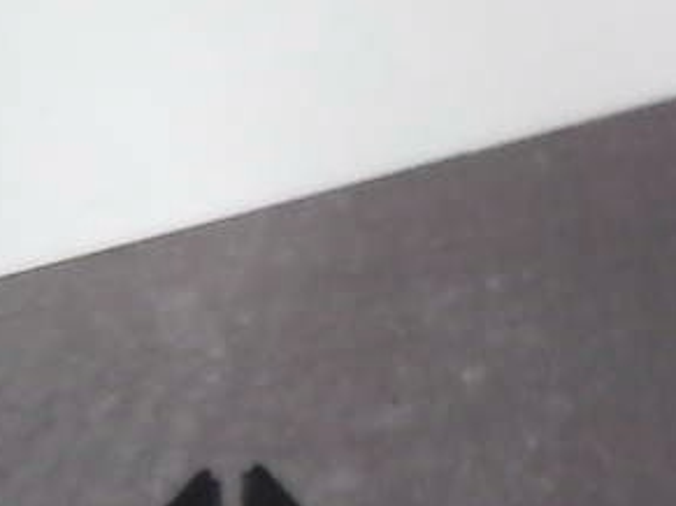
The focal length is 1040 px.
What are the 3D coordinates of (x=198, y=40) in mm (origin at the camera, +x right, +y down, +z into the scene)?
(-99, -152, 741)

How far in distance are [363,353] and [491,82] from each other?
260mm

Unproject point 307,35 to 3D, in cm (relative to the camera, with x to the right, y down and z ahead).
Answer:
(-2.1, -15.3, 73.7)

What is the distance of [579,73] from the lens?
2.434 feet

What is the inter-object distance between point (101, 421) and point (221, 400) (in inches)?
3.03

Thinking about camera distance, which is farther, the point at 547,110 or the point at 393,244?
the point at 547,110

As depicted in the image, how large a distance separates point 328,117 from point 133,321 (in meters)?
0.207

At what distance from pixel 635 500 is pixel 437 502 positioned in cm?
8.0

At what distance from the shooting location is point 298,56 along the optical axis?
2.439 ft

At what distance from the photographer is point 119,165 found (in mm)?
792

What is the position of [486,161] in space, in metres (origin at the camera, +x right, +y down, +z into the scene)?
(0.104, -0.065, 0.754)

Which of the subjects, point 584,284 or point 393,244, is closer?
point 584,284

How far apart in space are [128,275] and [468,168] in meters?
0.259

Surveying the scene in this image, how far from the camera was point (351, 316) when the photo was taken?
2.026ft

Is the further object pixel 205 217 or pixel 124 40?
pixel 205 217

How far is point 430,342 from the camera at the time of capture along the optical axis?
0.570 m

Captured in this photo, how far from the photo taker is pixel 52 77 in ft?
2.490

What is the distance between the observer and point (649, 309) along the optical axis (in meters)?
0.539

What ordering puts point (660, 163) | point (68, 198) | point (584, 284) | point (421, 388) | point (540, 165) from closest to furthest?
1. point (421, 388)
2. point (584, 284)
3. point (660, 163)
4. point (540, 165)
5. point (68, 198)

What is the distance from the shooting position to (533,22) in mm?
727

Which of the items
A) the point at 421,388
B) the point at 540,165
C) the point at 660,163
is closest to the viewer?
the point at 421,388

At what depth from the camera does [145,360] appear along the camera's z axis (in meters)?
0.645

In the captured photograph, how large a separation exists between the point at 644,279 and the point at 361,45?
0.904 feet
